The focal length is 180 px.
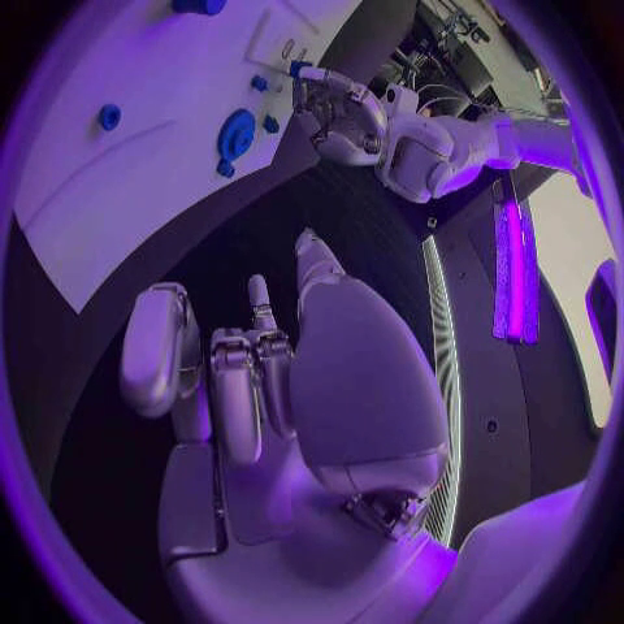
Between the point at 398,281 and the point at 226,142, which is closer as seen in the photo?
the point at 226,142

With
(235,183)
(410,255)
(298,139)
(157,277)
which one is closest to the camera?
(157,277)

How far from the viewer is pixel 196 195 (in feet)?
0.65

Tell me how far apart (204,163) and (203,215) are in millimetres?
100

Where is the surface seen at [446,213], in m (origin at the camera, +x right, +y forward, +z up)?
(2.337, 2.219, 1.315)

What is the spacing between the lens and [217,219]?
1.015ft

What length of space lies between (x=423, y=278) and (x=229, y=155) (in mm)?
2374

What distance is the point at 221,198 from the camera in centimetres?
27.5

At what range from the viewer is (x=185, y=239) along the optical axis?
0.25 metres

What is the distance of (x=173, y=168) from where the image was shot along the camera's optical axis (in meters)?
0.13

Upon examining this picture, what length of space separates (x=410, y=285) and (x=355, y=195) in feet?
3.11

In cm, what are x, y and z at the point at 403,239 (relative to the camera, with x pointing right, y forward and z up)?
(124.6, 199.4, 74.4)

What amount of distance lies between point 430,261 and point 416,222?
815 mm

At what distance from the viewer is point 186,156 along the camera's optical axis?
138 mm

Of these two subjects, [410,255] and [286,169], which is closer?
[286,169]

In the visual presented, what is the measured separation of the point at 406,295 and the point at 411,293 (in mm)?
147

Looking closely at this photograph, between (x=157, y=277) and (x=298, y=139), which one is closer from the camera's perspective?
(x=157, y=277)

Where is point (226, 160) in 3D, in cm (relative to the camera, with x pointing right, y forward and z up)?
(-11.0, 19.3, 16.7)

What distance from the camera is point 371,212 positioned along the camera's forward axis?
1720mm

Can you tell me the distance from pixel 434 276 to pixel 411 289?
0.68 m

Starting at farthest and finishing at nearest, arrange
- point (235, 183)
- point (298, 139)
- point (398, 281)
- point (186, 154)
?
1. point (398, 281)
2. point (298, 139)
3. point (235, 183)
4. point (186, 154)

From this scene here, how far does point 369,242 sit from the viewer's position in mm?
1474

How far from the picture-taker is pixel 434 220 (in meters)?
2.37
